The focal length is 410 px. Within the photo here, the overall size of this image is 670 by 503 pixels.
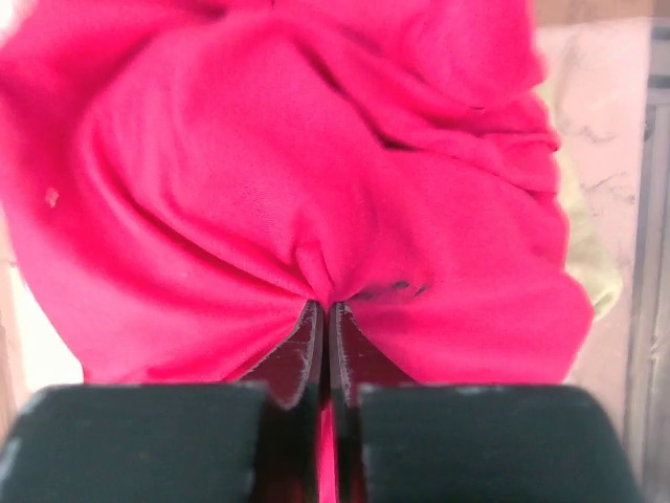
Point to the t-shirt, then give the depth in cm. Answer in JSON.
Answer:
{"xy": [314, 189], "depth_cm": 14.6}

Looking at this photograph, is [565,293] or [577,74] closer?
[565,293]

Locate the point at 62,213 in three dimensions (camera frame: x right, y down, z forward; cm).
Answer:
(-9.8, -1.4, 14.7)

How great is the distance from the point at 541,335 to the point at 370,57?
0.422 feet

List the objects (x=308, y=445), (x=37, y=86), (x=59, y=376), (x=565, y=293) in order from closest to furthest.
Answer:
1. (x=308, y=445)
2. (x=37, y=86)
3. (x=565, y=293)
4. (x=59, y=376)

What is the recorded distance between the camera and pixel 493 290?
0.157 m

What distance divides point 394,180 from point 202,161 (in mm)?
70

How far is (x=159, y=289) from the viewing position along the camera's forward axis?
0.148 metres

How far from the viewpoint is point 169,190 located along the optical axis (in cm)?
14.5

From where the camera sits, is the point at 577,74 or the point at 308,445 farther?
the point at 577,74

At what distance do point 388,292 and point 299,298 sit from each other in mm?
34

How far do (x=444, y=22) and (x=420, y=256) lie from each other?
85 mm

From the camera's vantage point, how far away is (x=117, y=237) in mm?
149

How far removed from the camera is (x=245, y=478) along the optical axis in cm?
3.1

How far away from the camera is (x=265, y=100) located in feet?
0.479

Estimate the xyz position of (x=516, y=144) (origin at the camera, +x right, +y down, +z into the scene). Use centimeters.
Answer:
(8.0, -4.7, 17.8)

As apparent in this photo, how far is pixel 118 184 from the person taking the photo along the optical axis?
14.9cm

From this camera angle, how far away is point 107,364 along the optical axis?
159mm
